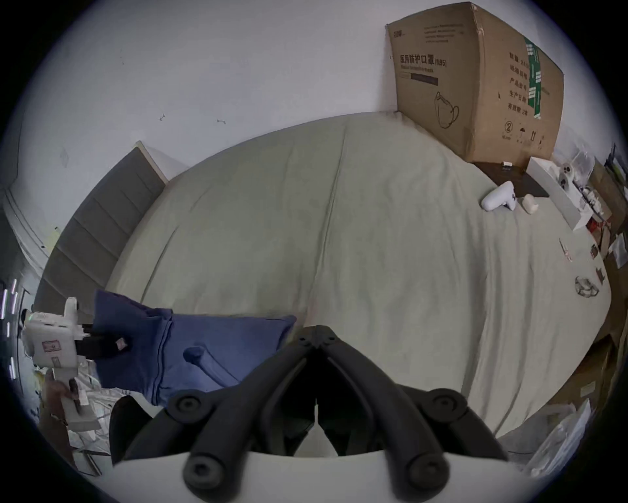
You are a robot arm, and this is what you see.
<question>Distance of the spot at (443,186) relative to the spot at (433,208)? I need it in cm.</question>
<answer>They're about 8.8 cm apart.</answer>
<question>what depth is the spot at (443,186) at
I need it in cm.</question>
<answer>Around 33.4 cm.</answer>
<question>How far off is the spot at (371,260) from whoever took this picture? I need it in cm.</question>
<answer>I'd estimate 27.7 cm.</answer>
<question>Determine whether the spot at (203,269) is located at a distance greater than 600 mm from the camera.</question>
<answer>No.</answer>
